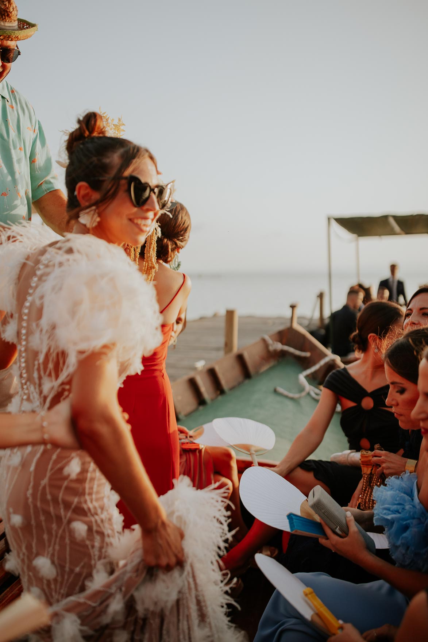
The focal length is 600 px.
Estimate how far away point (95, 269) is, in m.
1.151
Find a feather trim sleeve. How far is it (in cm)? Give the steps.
Pixel: (95, 305)
Opposite edges: (50, 248), (141, 368)
Size in the image = √((141 - 50)² + (368 - 248)²) = 151 px
Actual size ≈ 29.0 cm
Depth = focal length · actual size / size in the image = 600 · 29.0 / 151 = 115.2 cm
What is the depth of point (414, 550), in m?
1.333
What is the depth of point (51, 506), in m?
1.181
